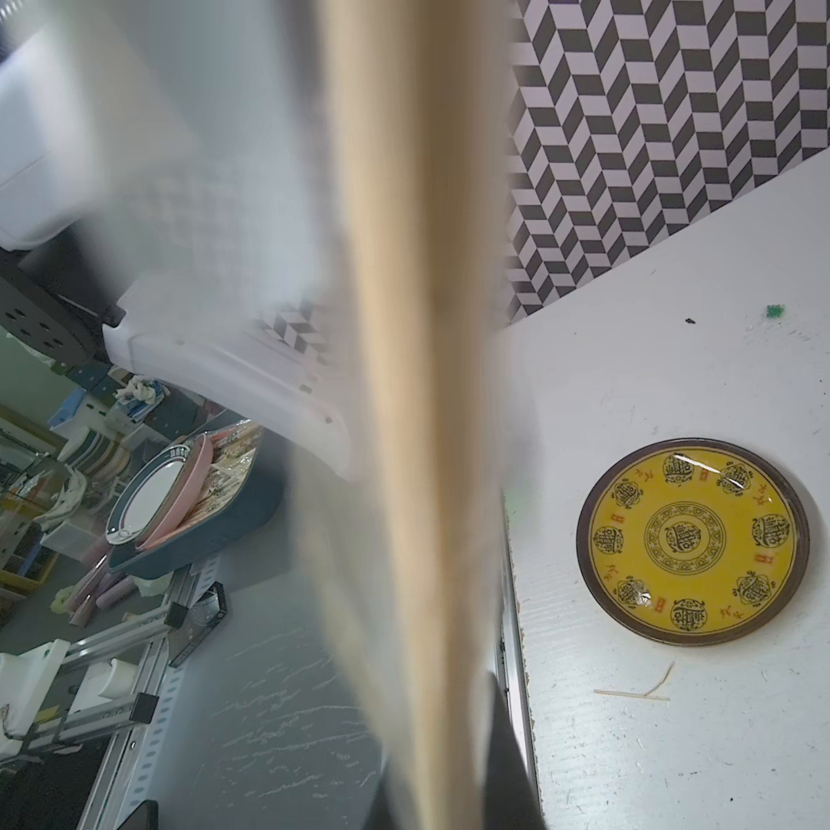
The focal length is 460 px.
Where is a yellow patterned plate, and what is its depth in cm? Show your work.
Location: (694, 520)
Edge pixels: (693, 438), (693, 644)
Size in the image = 644 - 438 = 206 px
Real size ≈ 14.9 cm
Depth = focal length * real size / size in the image = 460 * 14.9 / 206 = 33.3 cm
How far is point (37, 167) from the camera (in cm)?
19.9
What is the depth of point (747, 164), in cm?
50.2
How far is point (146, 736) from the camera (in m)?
0.554
